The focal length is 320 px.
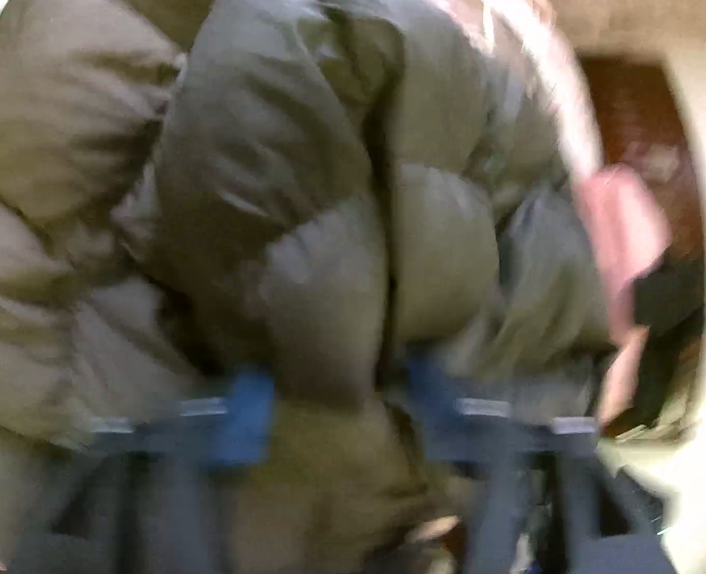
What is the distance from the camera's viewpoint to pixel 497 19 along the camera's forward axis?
0.412 metres

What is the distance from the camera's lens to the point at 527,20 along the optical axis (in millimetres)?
554

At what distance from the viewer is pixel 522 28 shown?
51.3cm

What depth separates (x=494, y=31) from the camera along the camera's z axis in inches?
15.75

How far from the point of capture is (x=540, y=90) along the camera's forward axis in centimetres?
51.4

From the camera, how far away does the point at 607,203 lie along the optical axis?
2.023 ft
